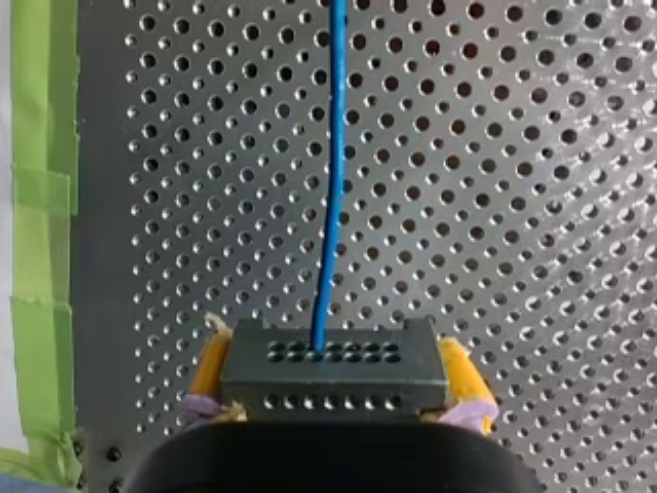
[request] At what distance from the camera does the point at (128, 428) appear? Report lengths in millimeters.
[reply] About 442 millimeters.
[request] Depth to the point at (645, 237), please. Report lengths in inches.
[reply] The camera is 14.0 inches from the point at (645, 237).
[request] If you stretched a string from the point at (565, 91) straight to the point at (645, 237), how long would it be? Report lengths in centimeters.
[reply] Somewhere around 9.7 centimeters.
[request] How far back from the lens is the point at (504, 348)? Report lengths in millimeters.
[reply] Looks like 389 millimeters.
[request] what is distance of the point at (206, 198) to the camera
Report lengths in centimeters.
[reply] 38.2 centimeters.
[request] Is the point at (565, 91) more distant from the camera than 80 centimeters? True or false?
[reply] False.
